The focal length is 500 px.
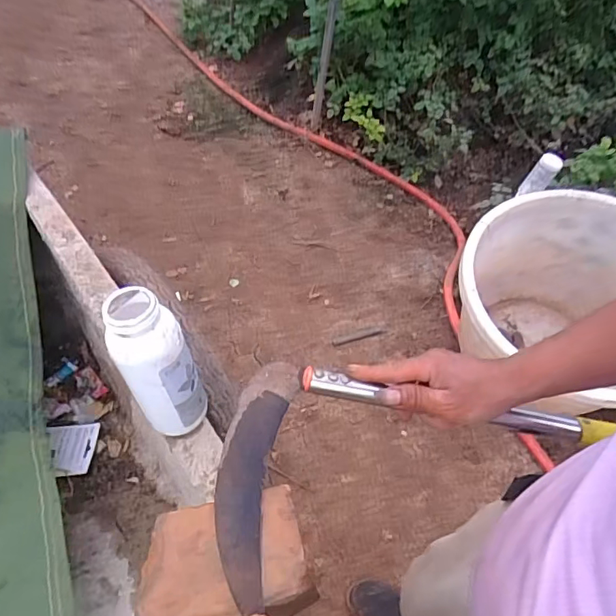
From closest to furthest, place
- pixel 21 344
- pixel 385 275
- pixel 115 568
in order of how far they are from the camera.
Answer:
1. pixel 115 568
2. pixel 21 344
3. pixel 385 275

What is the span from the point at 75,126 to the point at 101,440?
182.9 centimetres

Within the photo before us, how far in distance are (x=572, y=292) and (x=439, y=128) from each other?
3.280 feet

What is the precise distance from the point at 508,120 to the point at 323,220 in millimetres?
1095

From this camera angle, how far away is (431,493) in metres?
1.271

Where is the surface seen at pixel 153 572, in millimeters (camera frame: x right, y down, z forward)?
(-118, 201, 376)

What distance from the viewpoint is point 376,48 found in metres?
1.913

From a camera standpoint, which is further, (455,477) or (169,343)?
(455,477)

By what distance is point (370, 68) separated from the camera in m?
1.977

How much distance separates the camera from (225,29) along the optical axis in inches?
101.46

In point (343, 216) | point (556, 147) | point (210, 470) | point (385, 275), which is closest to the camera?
point (210, 470)

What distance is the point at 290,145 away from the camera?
6.944ft

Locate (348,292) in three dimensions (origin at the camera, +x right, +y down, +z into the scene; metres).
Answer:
(0.134, -0.049, 1.651)

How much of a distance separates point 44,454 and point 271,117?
189.4cm

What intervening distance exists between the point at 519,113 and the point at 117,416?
2.185 metres

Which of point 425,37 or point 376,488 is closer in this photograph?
point 376,488

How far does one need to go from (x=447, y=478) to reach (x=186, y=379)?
39.47 inches

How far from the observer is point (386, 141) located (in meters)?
2.115

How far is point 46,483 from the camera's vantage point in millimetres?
677

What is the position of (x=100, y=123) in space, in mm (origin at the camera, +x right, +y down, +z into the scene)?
(-950, -844, 2286)

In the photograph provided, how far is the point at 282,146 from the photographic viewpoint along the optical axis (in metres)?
2.115

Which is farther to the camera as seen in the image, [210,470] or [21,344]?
[21,344]

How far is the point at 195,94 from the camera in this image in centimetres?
247.2
